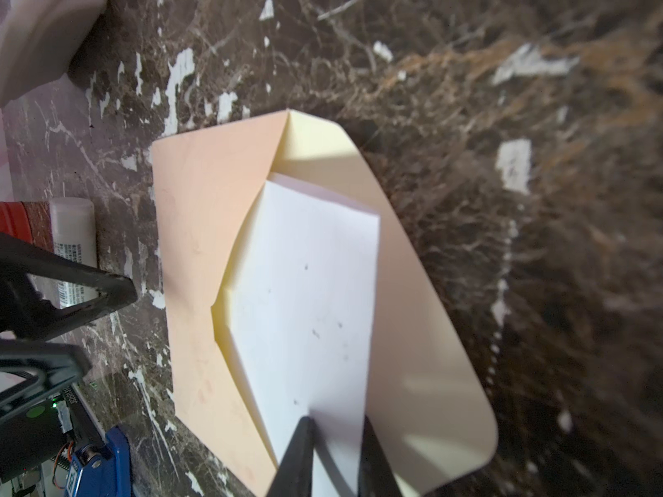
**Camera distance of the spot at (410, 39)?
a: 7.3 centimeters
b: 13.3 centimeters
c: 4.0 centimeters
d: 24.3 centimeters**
a

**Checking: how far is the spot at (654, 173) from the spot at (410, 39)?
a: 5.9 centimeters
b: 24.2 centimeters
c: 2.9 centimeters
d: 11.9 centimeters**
a

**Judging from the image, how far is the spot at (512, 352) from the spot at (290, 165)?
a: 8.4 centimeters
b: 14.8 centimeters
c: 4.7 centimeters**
a

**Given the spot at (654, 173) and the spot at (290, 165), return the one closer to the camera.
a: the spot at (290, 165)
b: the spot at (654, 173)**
b

